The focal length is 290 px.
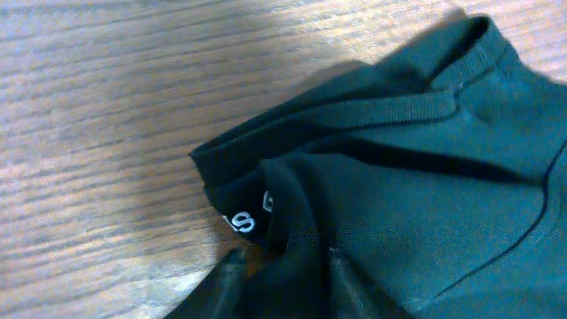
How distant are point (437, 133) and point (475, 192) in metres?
0.03

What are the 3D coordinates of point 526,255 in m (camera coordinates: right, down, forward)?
(0.107, 0.042, 0.126)

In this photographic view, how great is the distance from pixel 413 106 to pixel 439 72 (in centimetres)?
2.2

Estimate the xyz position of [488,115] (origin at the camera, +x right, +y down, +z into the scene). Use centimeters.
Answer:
(9.4, -2.0, 13.2)

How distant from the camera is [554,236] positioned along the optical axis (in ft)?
0.42

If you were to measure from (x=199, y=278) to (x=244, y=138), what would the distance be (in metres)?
0.06

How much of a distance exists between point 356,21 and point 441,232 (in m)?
0.10

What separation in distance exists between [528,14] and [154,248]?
0.691 ft

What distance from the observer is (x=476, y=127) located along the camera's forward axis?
13.0cm

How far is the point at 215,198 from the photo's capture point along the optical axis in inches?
4.73

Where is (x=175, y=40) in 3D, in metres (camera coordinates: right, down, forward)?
(-0.046, -0.051, 0.126)

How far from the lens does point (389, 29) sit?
13.6 centimetres

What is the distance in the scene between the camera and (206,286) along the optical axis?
6.8 centimetres

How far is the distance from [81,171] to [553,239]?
8.18 inches

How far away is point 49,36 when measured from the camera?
12.0 cm

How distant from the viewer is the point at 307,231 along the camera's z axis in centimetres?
10.7

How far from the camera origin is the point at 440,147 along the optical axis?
128mm

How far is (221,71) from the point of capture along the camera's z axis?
5.03 inches
